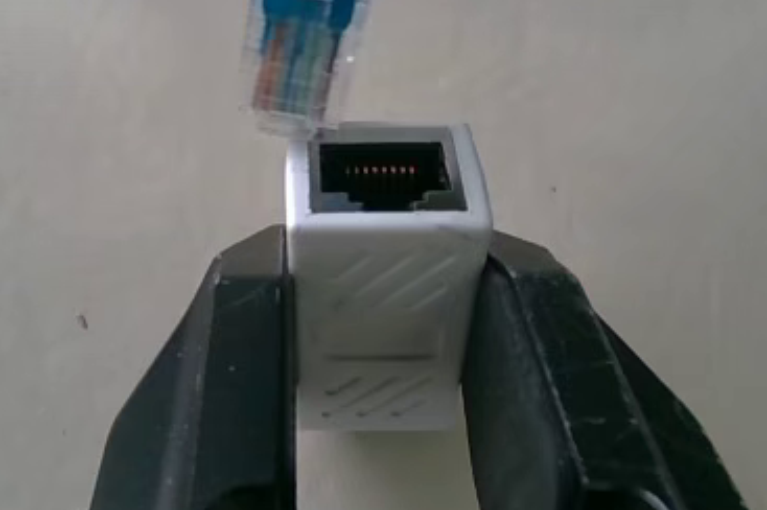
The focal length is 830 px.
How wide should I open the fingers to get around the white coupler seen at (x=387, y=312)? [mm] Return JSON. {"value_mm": 19}
